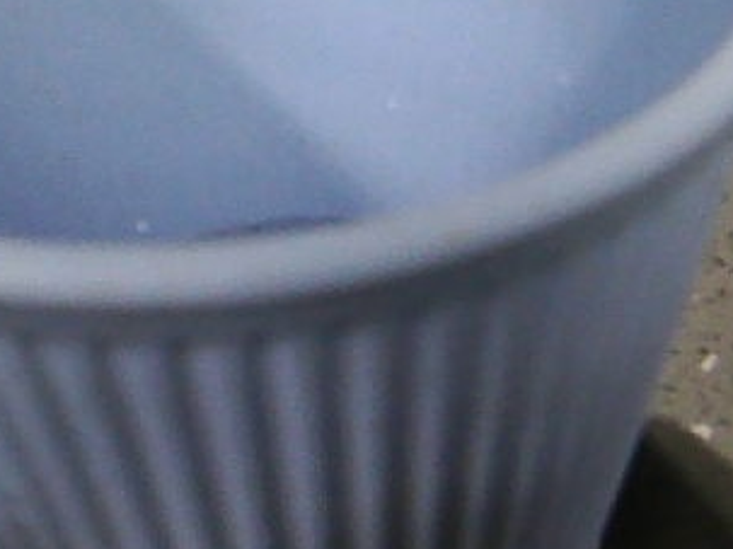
Input: Where along the depth axis is the spot at pixel x=322, y=105, counting from the camera? Reply in plain English.
Output: That's 12.7 cm.
Input: Say whether the spot at pixel x=25, y=547 is located less than 15 cm from the camera that shot this. True or false?
Output: True
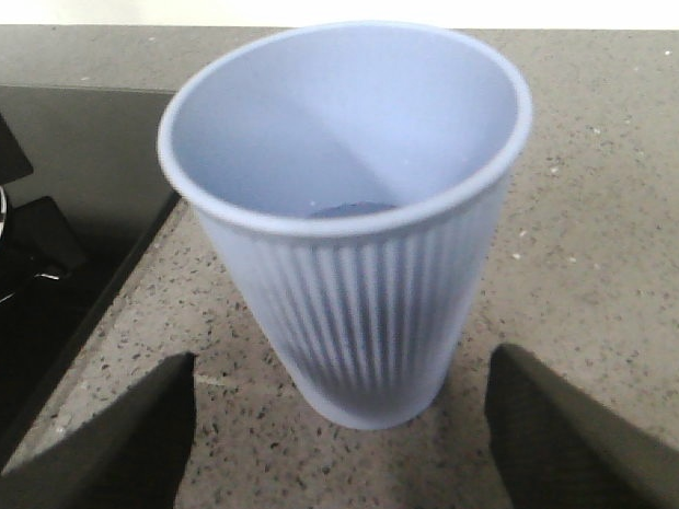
Input: Where along the depth axis is the spot at pixel x=181, y=19, counting from the camera? Reply in plain English.
Output: That's 42.1 cm.
Input: Say whether the spot at pixel x=562, y=131 is located less than 41 cm from the camera that shot this. True or false?
Output: True
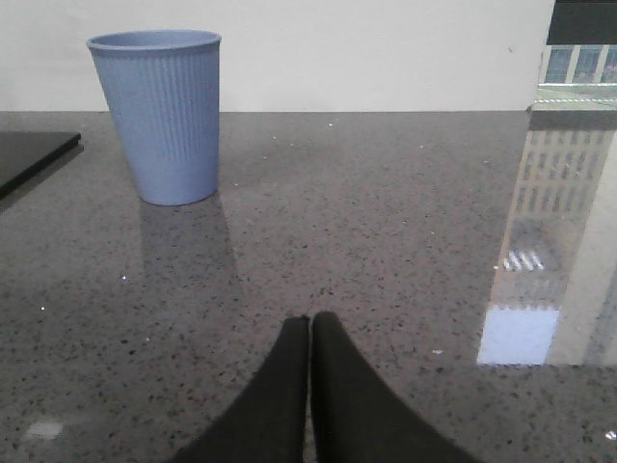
Input: Where along the depth axis is the spot at pixel x=539, y=335, counting from the camera? Reply in plain English.
Output: That's 21.5 cm.
Input: Say whether the spot at pixel x=65, y=40 is located less than 30 cm from the camera that shot this. True or false?
Output: False
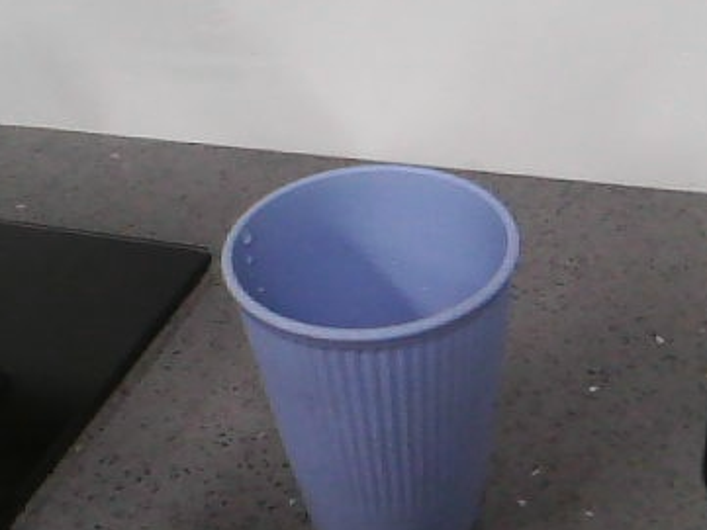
Input: Where along the depth axis is the spot at pixel x=471, y=454, counting from the camera? Reply in plain English.
Output: That's 28.3 cm.
Input: Say whether the spot at pixel x=467, y=444 is located less than 36 cm from the camera that shot this. True or false?
Output: True
